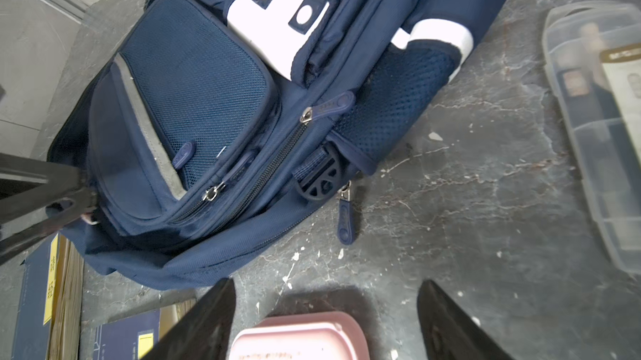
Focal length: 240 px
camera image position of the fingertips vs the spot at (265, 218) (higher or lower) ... Lower
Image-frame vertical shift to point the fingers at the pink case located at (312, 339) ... Down
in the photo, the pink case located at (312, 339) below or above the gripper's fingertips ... Below
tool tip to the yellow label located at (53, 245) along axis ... 165 mm
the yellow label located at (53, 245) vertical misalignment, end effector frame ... Down by 149 mm
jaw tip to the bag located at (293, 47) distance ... 149 mm
